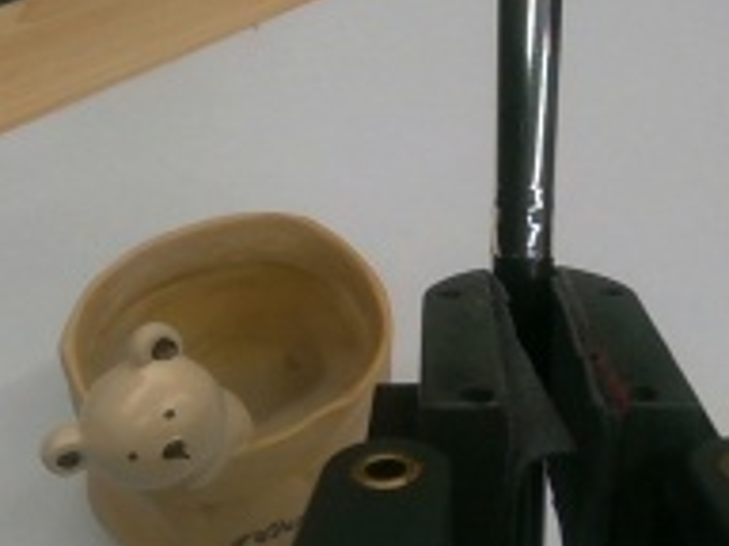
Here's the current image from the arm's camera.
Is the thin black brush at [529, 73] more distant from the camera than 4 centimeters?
yes
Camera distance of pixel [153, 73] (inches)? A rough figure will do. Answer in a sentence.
The estimated depth of pixel [153, 73] from the camera is 14 inches.
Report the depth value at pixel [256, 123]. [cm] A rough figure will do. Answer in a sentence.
Relative to the camera, pixel [256, 123] sits at a depth of 35 centimeters.
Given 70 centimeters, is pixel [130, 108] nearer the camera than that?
yes
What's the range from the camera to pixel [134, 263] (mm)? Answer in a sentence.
Looking through the camera, pixel [134, 263] is about 211 millimeters away.
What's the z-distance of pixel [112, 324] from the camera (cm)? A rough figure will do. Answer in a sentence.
The estimated depth of pixel [112, 324] from the camera is 21 centimeters.
